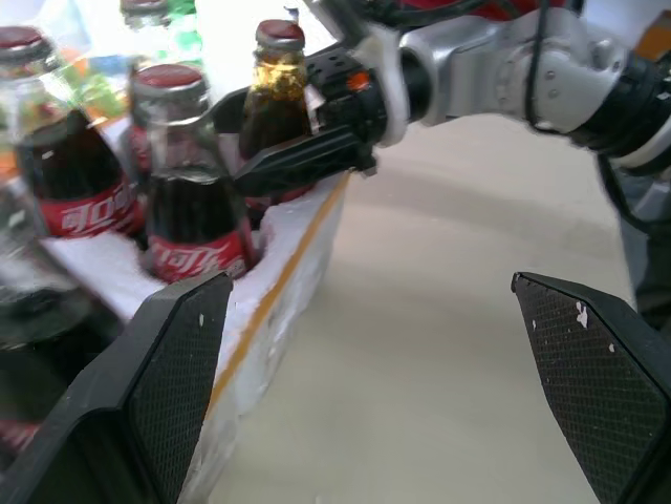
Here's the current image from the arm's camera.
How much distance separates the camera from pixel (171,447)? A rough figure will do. Approx. 7 cm.
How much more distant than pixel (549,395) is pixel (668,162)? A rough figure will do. Approx. 17 cm.
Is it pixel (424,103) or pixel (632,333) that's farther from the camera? Pixel (424,103).
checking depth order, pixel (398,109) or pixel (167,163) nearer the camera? Pixel (167,163).
